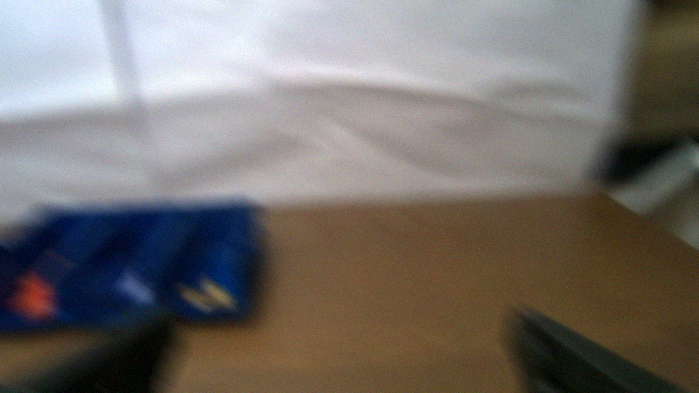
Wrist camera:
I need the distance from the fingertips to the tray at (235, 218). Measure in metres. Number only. 0.448
